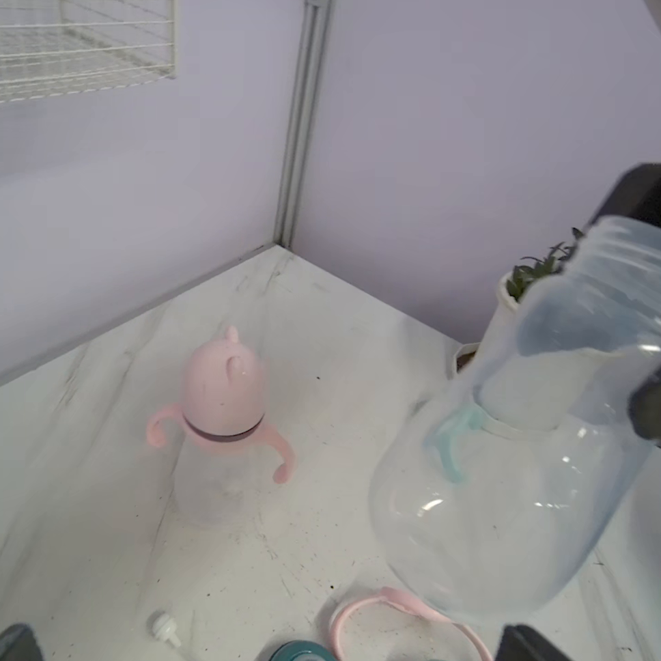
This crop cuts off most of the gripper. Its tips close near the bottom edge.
- The bottle @ column 221, row 409, relative to the gripper: left side or right side?
= left
- How much more must the gripper move forward for its fingers to be level with the bottle @ column 221, row 409? I need it in cm. Leave out the unit.
= 23.7
